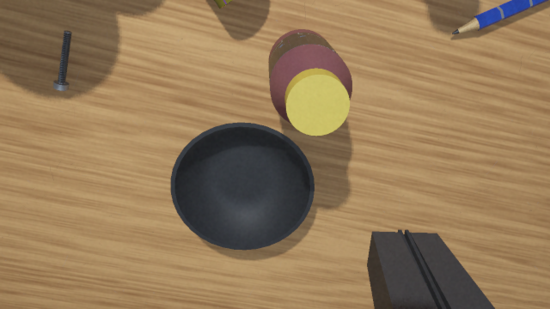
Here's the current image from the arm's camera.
Question: From the bottle at (309, 82), how far is the bolt at (64, 63)?
A. 6.7 centimeters
B. 10.9 centimeters
C. 4.1 centimeters
D. 17.7 centimeters
Answer: D. 17.7 centimeters

Question: From the camera's point of view, which is nearer: the bolt at (64, 63) or the bottle at (309, 82)?
A. the bottle
B. the bolt
Answer: A. the bottle

Question: Of the point at (192, 93) and the point at (245, 300), which lies nearer to the camera?
A. the point at (245, 300)
B. the point at (192, 93)
Answer: B. the point at (192, 93)

Question: Please tell me the depth of the point at (266, 132) as seen from the camera.
A. 43.0 centimeters
B. 29.7 centimeters
C. 20.5 centimeters
Answer: B. 29.7 centimeters

Question: How far back is the point at (52, 289) relative to the point at (135, 144), as seen by the camera?
A. 2.3 centimeters
B. 4.9 centimeters
C. 1.1 centimeters
Answer: B. 4.9 centimeters

Question: How far does the camera sit from the bowl at (242, 185)?
A. 21.6 centimeters
B. 50.6 centimeters
C. 33.1 centimeters
Answer: C. 33.1 centimeters

